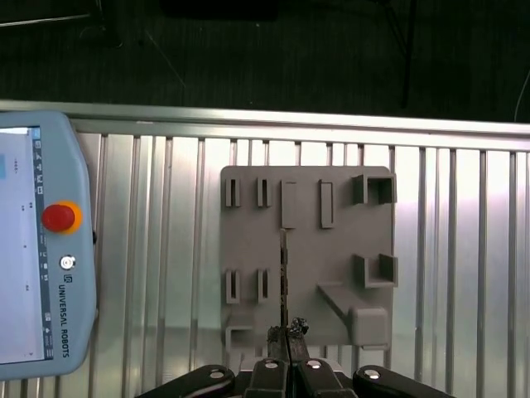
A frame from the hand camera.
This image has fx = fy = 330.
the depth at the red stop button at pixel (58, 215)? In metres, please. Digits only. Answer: 0.339
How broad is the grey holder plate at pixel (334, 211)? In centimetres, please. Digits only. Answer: 20.0
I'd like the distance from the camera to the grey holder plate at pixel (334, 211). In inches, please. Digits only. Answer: 15.2
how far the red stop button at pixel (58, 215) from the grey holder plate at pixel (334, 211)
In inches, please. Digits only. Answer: 11.9
